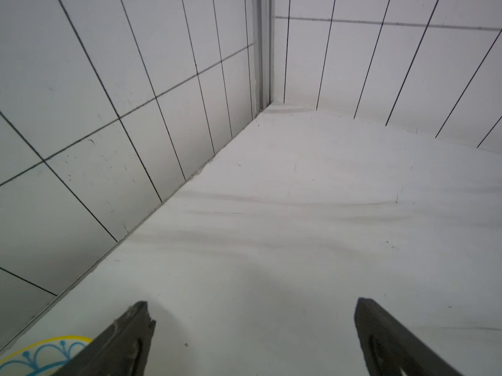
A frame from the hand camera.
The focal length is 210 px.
(1) Tell me how far the end effector's fingertips are from the small patterned dish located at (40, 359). Give it in cm. Answer in a sentence.
Solution: The distance from the fingertips to the small patterned dish is 19.7 centimeters.
